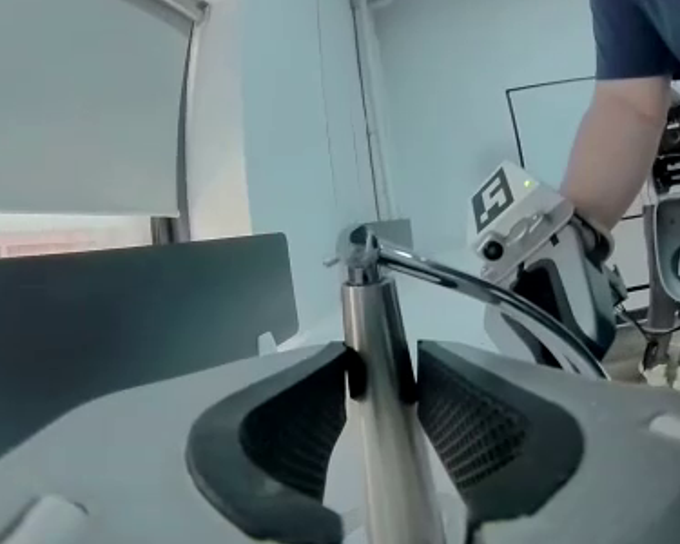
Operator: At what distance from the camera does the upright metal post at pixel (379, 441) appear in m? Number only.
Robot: 0.115
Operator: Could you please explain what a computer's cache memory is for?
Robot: It keeps frequently used data close to the processor so that it can be accessed faster.
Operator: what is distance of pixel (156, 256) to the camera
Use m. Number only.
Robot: 0.375
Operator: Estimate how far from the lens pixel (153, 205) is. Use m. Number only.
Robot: 0.627
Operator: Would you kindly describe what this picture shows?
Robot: A gripper with black textured pads holds a shiny metal post with a curved chrome arm, while a person's arm and another handheld device appear on the right in a pale room.
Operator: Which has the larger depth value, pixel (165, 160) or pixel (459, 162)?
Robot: pixel (459, 162)
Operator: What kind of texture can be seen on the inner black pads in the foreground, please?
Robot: A crosshatched grid texture
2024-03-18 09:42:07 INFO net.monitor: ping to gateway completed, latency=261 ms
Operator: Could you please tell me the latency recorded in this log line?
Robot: 261 ms
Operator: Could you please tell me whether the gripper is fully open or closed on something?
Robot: Closed on a metal post
